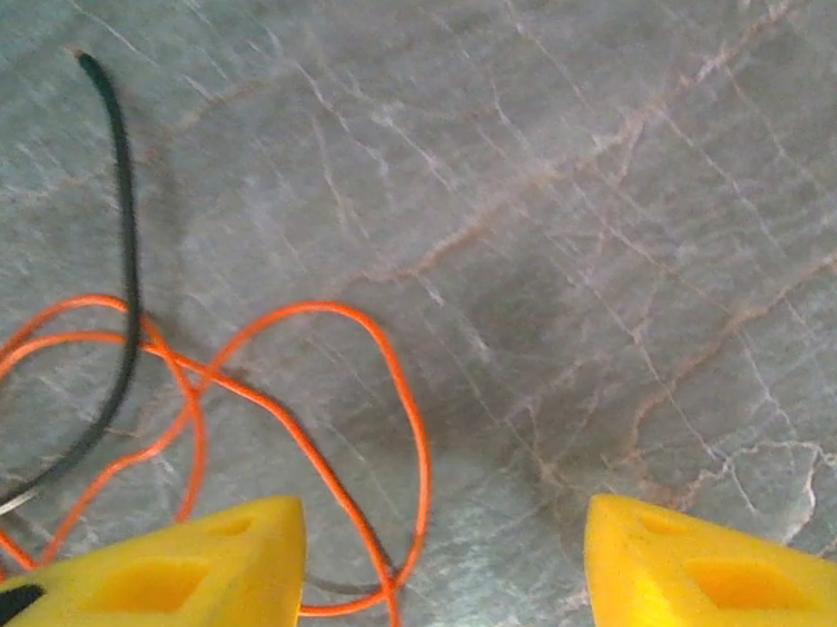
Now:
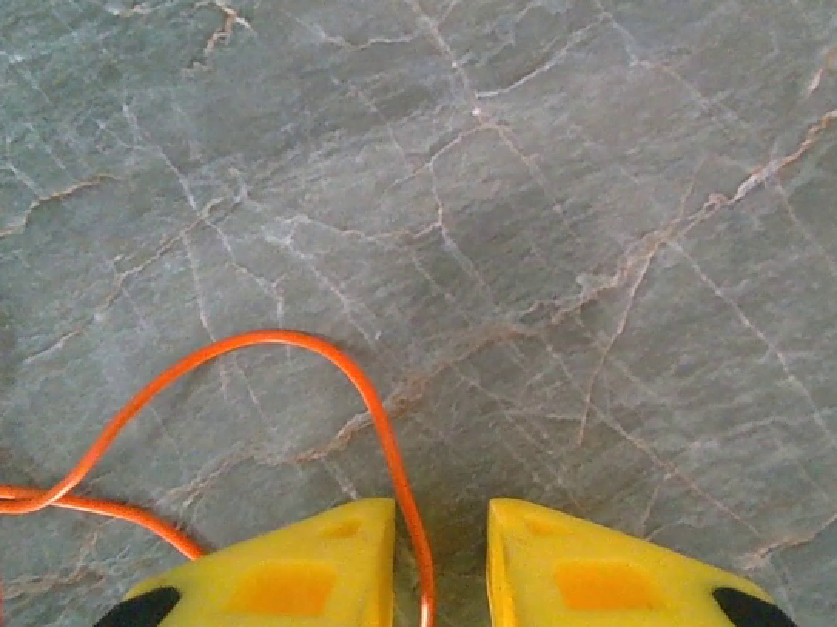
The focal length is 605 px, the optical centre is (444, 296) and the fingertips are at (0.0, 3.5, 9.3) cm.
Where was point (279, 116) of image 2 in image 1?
[382, 35]
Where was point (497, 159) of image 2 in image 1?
[534, 57]
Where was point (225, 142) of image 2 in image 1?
[343, 53]
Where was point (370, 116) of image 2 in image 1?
[446, 33]
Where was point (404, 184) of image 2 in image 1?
[471, 79]
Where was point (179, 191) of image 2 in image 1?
[310, 88]
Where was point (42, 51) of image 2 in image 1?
out of view
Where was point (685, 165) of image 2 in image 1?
[663, 57]
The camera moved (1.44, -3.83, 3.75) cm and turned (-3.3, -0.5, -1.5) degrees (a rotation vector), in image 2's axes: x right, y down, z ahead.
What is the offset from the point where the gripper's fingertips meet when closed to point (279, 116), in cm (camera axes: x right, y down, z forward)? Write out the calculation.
In image 1: (382, 35)
Lens distortion: small
Corrected for the turn = (382, 35) rotated by (3.3, 0.5, 1.5) degrees = (393, -9)
Shift in y = -9 - 116 = -125 px
Pixels from centre = -9 - 296 = -305 px
Depth = (focal length · move down - pixels from centre · move ahead) / shift = (605 · (-3.83) - (-305) · 3.75) / (-125) = (-2317.15 - (-1143.75)) / (-125) = -1173.4 / (-125) = 9.4 cm
Right of the camera = (x - centre x) · depth / focal length = (279 - 444) · 9.4 / 605 = -2.6 cm
Down from the camera = (y - centre y) · depth / focal length = (116 - 296) · 9.4 / 605 = -2.8 cm
From the fingertips = (right, down, depth) - fingertips = (-2.6, -2.8, 9.4) - (0.0, 3.5, 9.3) = (-2.6, -6.3, 0.1) cm
If I closed now, would that point be between the fingertips? no
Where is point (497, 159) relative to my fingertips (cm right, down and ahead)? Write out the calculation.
In image 1: (534, 57)
Lens distortion: small
Corrected for the turn = (534, 57) rotated by (3.3, 0.5, 1.5) degrees = (549, 18)
Shift in y = 18 - 159 = -141 px
Pixels from centre = 18 - 296 = -278 px
Depth = (focal length · move down - pixels from centre · move ahead) / shift = (605 · (-3.83) - (-278) · 3.75) / (-141) = (-2317.15 - (-1042.5)) / (-141) = -1274.65 / (-141) = 9.0 cm
Right of the camera = (x - centre x) · depth / focal length = (497 - 444) · 9.0 / 605 = 0.8 cm
Down from the camera = (y - centre y) · depth / focal length = (159 - 296) · 9.0 / 605 = -2.0 cm
From the fingertips = (right, down, depth) - fingertips = (0.8, -2.0, 9.0) - (0.0, 3.5, 9.3) = (0.8, -5.5, -0.3) cm
If I closed now, would that point be between the fingertips? no
